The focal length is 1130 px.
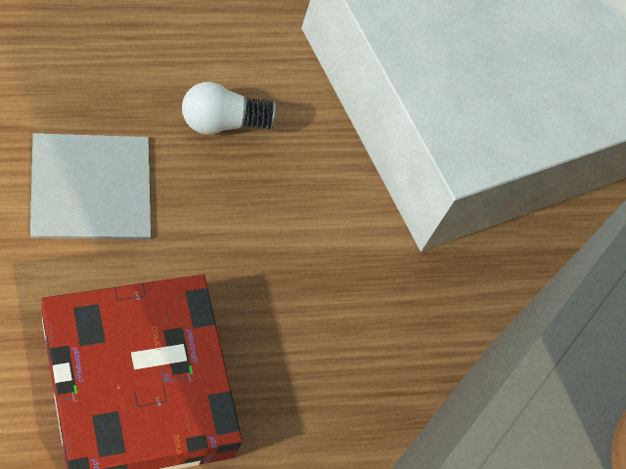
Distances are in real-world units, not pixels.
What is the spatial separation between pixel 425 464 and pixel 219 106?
0.929 feet

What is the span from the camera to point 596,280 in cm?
33.8

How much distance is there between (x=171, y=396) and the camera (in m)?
0.510

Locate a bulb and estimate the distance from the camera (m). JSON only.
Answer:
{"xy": [224, 109], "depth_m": 0.590}

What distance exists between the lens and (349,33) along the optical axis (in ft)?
1.964

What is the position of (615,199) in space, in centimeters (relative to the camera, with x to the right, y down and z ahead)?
(17.3, -2.0, 64.4)

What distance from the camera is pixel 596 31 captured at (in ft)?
2.029

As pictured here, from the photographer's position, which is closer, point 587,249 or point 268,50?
point 587,249

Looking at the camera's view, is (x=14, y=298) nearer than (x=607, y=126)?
Yes

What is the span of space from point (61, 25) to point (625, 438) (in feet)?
1.384

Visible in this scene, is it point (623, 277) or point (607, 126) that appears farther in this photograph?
point (607, 126)

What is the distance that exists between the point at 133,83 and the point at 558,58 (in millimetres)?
230

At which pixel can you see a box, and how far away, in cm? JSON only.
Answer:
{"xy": [140, 376], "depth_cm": 51.1}

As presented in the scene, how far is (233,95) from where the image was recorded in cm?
59.6

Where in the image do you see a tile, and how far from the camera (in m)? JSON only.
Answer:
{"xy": [90, 187], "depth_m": 0.578}

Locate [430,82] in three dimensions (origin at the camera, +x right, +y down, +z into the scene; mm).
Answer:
(60, -78, 580)

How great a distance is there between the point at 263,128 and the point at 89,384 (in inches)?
7.22

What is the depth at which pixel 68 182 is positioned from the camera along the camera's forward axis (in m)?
0.576

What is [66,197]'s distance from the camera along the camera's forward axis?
57.2 centimetres

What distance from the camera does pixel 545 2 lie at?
2.036 feet
